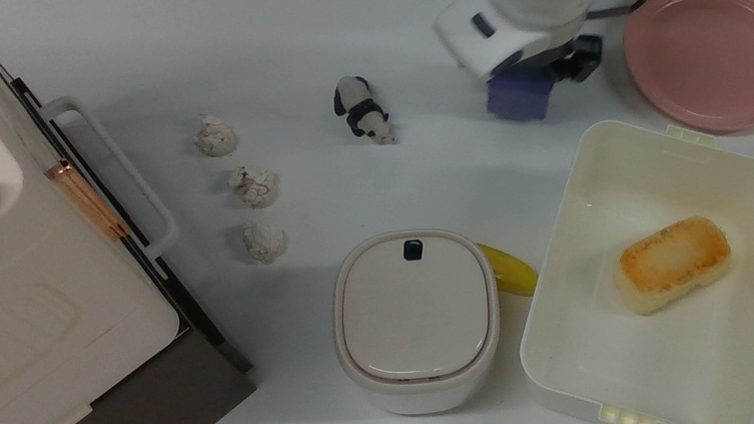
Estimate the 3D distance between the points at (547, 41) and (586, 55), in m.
0.115
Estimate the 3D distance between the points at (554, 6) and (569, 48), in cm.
15.5
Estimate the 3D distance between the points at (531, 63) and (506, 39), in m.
0.083
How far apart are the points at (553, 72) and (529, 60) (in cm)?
7.8
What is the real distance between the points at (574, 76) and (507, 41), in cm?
17.7
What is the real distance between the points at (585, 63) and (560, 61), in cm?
5.0
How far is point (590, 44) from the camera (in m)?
0.823
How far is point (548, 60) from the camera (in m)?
0.780
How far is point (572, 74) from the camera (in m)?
0.862
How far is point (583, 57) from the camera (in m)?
0.833
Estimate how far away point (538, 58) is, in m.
0.769
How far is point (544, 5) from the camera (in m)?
0.656
